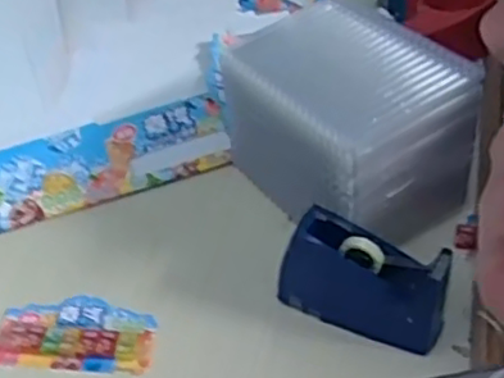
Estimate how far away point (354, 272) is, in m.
0.63
